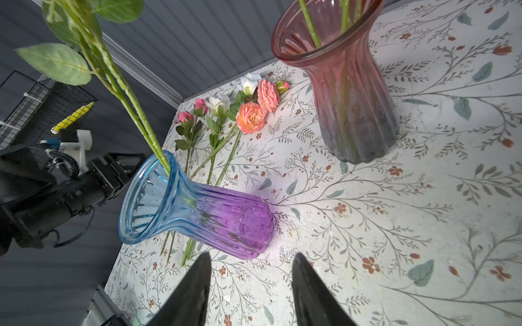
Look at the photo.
| planar fingertip move to the red vase seen at (x=354, y=103) | Right: 116 mm / up: 48 mm |
| lateral correction for the pink rose seen at (x=251, y=114) | Right: 4 mm |
| jaw tips to the red vase seen at (x=354, y=103) forward along the tool axis | 142 mm |
| the pink rose seen at (x=251, y=114) offset from the gripper tips along pointing direction | 367 mm |
